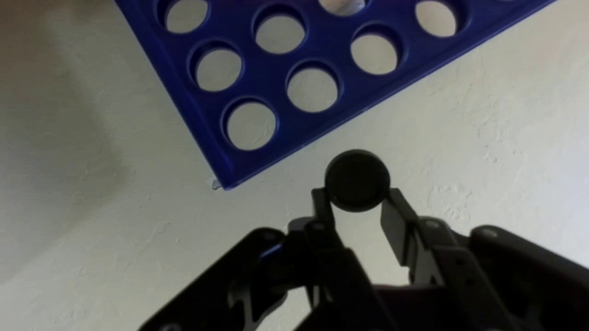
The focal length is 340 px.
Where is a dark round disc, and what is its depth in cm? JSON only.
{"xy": [356, 174], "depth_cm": 16.7}
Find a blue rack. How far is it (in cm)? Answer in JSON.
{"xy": [485, 16], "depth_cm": 16.0}
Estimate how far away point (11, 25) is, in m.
0.311
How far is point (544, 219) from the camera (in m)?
0.328
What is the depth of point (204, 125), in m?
0.159
